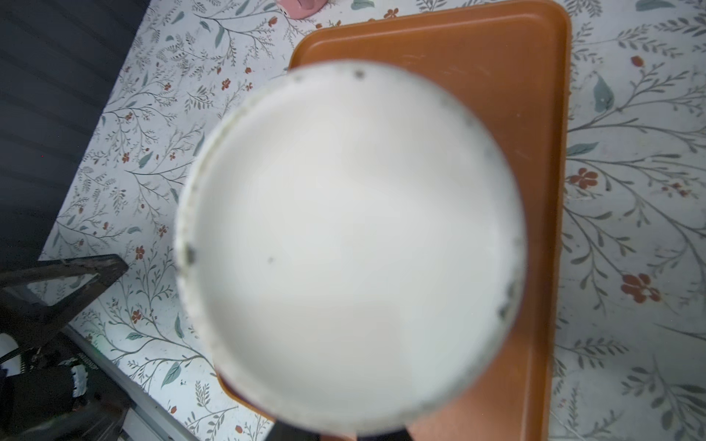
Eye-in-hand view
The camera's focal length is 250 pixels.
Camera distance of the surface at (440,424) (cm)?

The surface at (440,424) sits about 18.1 centimetres away.

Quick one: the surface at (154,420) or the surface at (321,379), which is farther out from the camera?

My answer is the surface at (154,420).

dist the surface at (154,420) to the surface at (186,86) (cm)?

Roughly 41.6 centimetres.

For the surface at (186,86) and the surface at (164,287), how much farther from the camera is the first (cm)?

Roughly 7.3 centimetres farther from the camera.

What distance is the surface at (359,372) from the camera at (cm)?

The camera is 6.1 centimetres from the surface at (359,372).

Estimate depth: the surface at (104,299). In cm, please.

Estimated at 34.3 centimetres.

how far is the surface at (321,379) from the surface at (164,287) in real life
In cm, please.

I get 33.1 centimetres.

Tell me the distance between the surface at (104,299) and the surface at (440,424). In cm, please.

Close to 43.4 centimetres.

